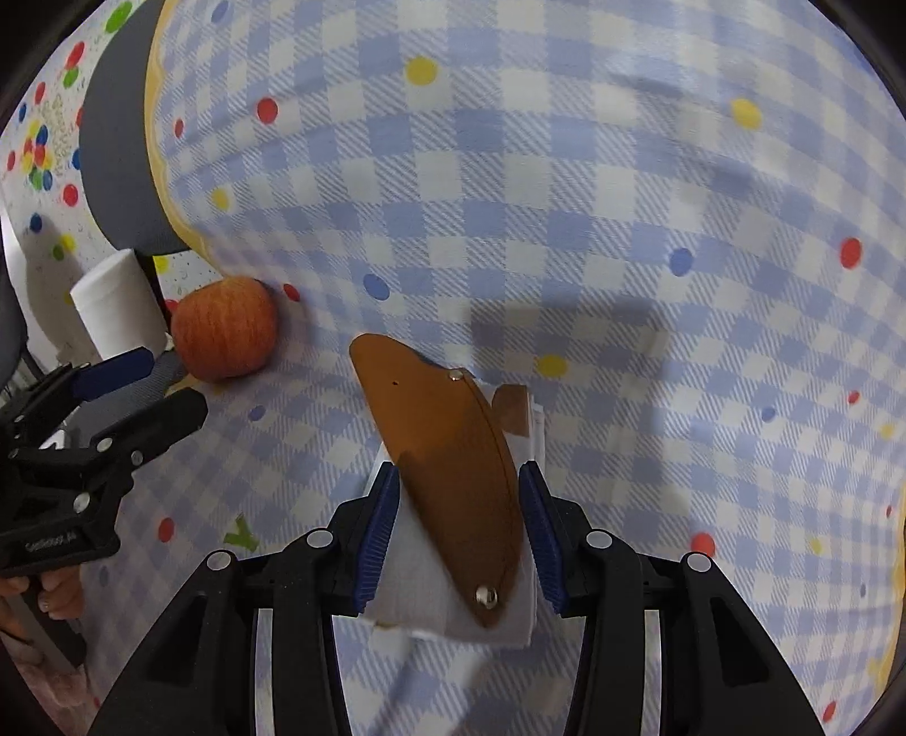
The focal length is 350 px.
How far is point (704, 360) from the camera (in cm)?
13.5
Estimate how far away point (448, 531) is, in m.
0.117
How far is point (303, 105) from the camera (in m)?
0.093
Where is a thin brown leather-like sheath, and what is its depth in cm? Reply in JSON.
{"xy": [441, 435], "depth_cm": 14.6}
